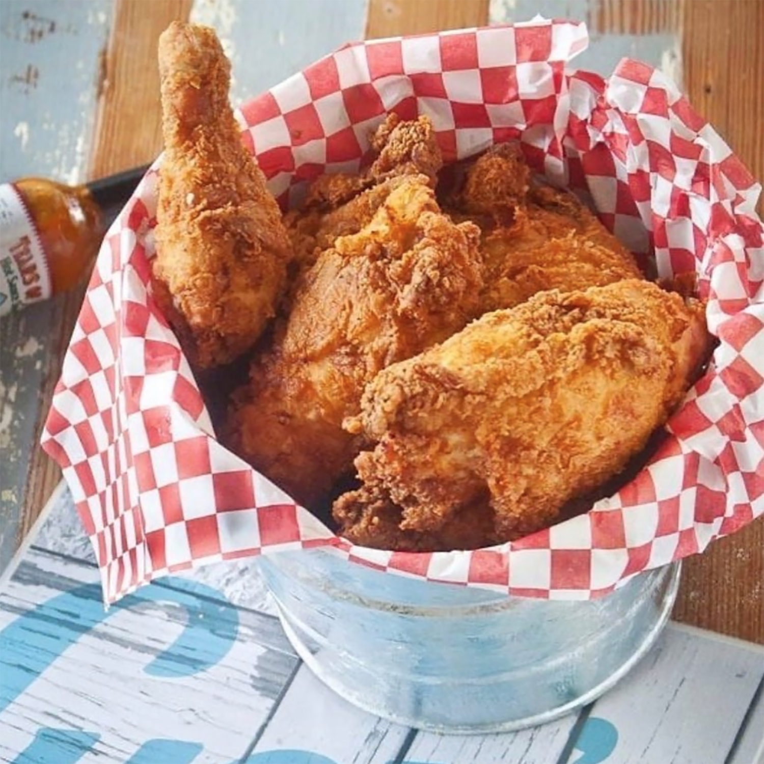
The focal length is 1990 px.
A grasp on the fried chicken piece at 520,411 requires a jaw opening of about 2.9 inches.
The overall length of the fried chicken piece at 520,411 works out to 6.0 inches.
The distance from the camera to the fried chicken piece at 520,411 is 28.3 inches.
